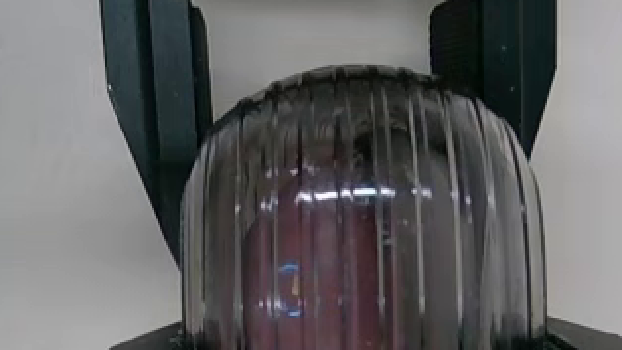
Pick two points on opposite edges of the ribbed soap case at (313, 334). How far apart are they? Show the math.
True size ≈ 4.1 cm
Opposite edges: (186, 334), (544, 334)
Size in pixels = 544 - 186 = 358 px
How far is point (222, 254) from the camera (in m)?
0.088
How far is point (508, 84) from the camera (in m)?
0.116
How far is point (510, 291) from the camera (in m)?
0.085
